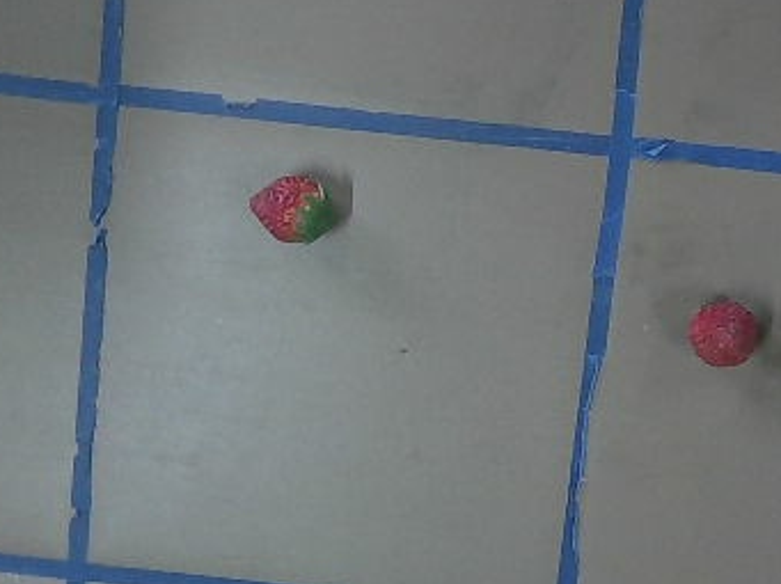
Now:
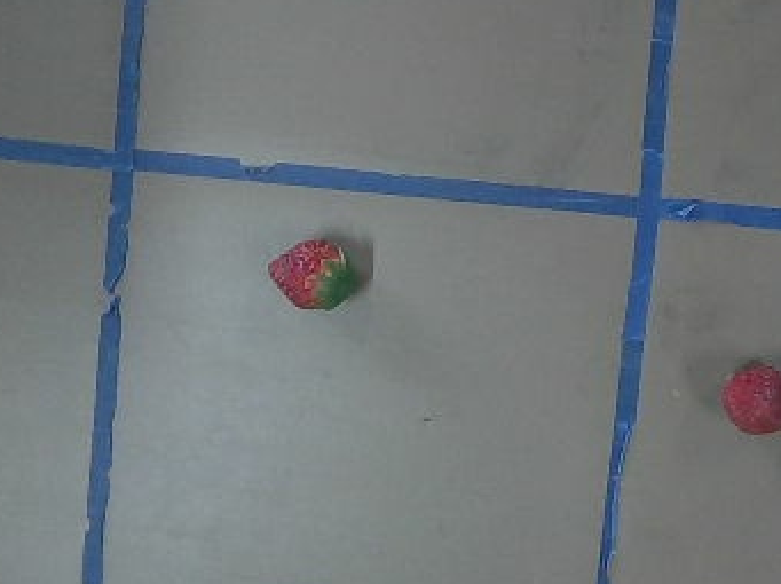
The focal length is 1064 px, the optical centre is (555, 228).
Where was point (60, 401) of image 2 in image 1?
[49, 330]
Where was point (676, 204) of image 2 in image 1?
[648, 144]
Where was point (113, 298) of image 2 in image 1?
[99, 231]
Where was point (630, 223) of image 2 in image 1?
[603, 161]
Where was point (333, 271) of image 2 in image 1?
[312, 205]
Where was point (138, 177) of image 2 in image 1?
[123, 112]
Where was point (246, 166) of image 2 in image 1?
[228, 102]
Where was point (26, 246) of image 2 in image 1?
[13, 178]
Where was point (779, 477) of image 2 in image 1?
[744, 409]
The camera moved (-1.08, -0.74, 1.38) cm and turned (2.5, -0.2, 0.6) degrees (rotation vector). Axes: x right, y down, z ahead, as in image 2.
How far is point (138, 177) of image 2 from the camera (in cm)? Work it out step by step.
Match in image 1: (123, 112)
Lens distortion: small
With the camera's turn undone = (123, 112) rotated by (-2.5, 0.2, -0.6) degrees = (128, 163)
Shift in y = 163 - 177 = -14 px
Pixels from centre = 163 - 228 = -65 px
Depth = (focal length × move down - pixels from centre × move ahead) / shift = (1064 × (-0.74) - (-65) × 1.38) / (-14) = (-787.36 - (-89.7)) / (-14) = -697.66 / (-14) = 49.8 cm
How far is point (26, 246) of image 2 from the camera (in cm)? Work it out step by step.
Match in image 1: (13, 178)
Lens distortion: small
With the camera's turn undone = (13, 178) rotated by (-2.5, 0.2, -0.6) degrees = (18, 230)
Shift in y = 230 - 246 = -16 px
Pixels from centre = 230 - 228 = 2 px
Depth = (focal length × move down - pixels from centre × move ahead) / shift = (1064 × (-0.74) - 2 × 1.38) / (-16) = (-787.36 - 2.76) / (-16) = -790.12 / (-16) = 49.4 cm
